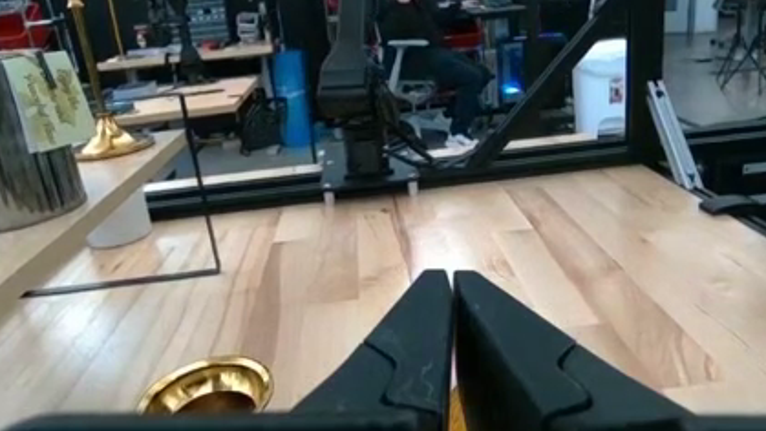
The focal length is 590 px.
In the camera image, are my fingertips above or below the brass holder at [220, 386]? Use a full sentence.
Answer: The fingertips appear above the brass holder at [220, 386] in the camera image.
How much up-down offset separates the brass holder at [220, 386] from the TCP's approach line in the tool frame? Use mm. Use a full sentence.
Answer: The up/down offset of the brass holder at [220, 386] from the tool axis, in the end effector's frame, is 199 millimetres down.
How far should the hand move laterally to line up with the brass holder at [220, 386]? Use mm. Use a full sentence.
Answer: The TCP must translate sideways to align with the brass holder at [220, 386], by 131 millimetres left.
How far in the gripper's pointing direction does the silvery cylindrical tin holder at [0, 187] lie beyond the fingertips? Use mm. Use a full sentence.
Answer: Projected onto the approach axis, the distance from the fingertips to the silvery cylindrical tin holder at [0, 187] comes to 196 millimetres.
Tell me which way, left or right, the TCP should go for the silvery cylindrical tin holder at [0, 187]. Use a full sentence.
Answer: Aligning the TCP with the silvery cylindrical tin holder at [0, 187] requires a shift to the left.
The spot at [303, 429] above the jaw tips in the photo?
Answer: No.
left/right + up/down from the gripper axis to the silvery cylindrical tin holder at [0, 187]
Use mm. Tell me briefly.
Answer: Shift 221 millimetres left and 44 millimetres down.
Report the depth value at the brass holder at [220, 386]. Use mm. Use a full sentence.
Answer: The brass holder at [220, 386] has a depth from the camera of 399 millimetres.
